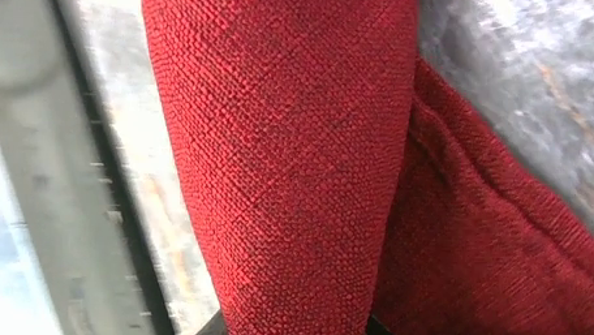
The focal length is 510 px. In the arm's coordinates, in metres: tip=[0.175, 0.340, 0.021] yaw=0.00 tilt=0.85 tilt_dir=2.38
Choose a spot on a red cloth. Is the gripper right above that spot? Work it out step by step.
Red cloth: pixel (295, 85)
Going straight down, the gripper lands at: (323, 293)
Error right in the picture ≈ 0.027 m (measured in the arm's xy plane; from this camera angle, the point appears left of the landing spot)
Error up in the picture ≈ 0.064 m
Picture right, in the arm's axes = (cos(yaw), sin(yaw)) = (cos(0.00), sin(0.00)) = (1.000, 0.000)
Picture up, in the arm's axes = (-sin(yaw), cos(yaw)) = (0.000, 1.000)
Move = error right * picture right + error up * picture up = 0.027 * (1.000, 0.000) + 0.064 * (0.000, 1.000) = (0.027, 0.064) m
New position = tip + move = (0.175, 0.340) + (0.027, 0.064) = (0.202, 0.404) m
Length of the move = sqrt(0.027^2 + 0.064^2) = 0.069 m
Lined up (within 0.02 m)? 0.069 >= 0.02, so no
